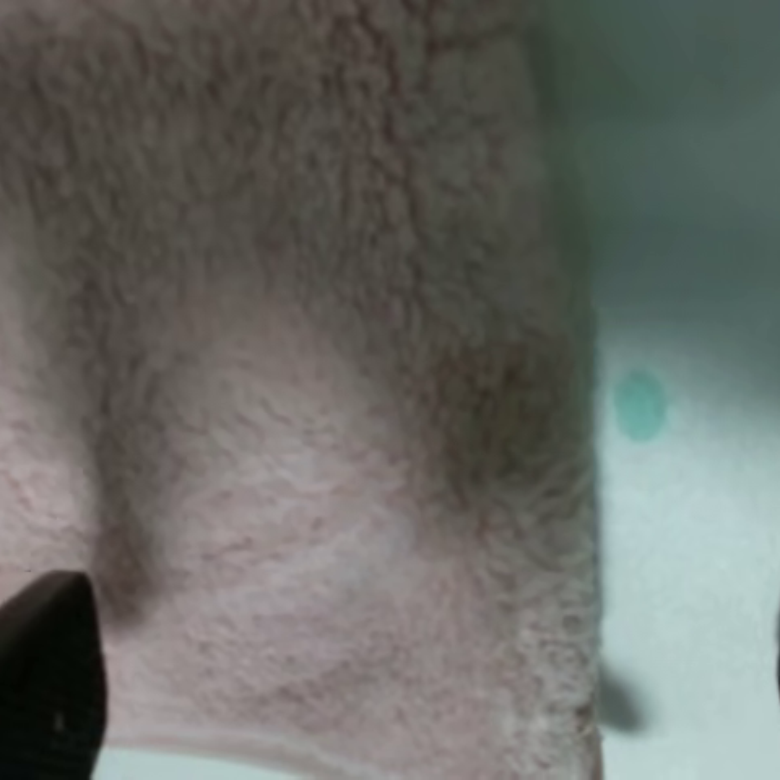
forward fingertip travel left to the plush towel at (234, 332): 1.8 cm
gripper lateral delta to the plush towel: Left 2.5 cm
